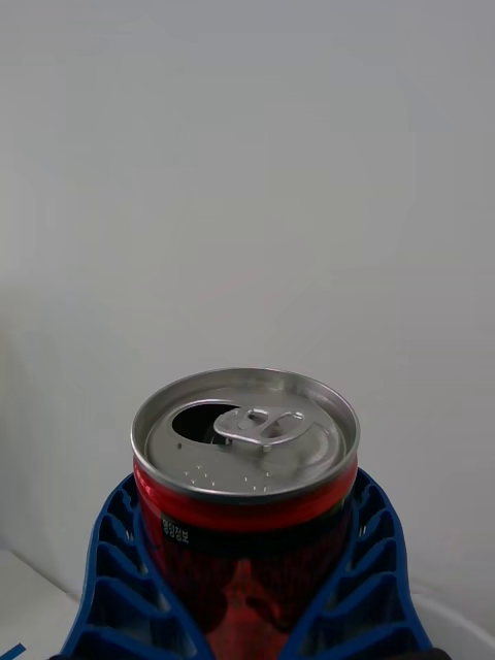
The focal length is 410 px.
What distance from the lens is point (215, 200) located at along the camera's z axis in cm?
34.4

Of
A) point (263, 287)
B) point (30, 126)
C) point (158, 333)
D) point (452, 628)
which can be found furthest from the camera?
point (30, 126)

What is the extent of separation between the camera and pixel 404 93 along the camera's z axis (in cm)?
24.8

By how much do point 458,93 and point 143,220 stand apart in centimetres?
28.2

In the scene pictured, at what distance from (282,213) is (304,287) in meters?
0.06

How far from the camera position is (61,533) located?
1.930 feet

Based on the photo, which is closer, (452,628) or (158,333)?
(452,628)

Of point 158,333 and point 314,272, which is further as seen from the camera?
point 158,333

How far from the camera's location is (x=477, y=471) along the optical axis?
243 millimetres

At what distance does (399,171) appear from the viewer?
25.4 centimetres

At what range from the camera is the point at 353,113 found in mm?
268

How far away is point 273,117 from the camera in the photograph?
0.992ft

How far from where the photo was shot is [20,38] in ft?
1.56

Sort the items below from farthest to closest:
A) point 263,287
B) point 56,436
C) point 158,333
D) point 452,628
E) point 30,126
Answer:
point 56,436
point 30,126
point 158,333
point 263,287
point 452,628

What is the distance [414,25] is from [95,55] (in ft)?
1.05

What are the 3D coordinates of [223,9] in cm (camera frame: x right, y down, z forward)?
(-1.8, -25.3, 31.5)

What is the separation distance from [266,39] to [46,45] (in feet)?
0.99

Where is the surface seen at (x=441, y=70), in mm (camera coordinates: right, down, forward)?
(115, -153, 236)

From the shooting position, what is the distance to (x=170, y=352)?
0.40 meters

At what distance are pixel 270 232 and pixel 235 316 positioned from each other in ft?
0.25

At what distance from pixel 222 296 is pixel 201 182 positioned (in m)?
0.10

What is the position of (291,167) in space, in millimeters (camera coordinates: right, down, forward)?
(33, -121, 298)

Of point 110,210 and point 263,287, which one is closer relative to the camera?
point 263,287
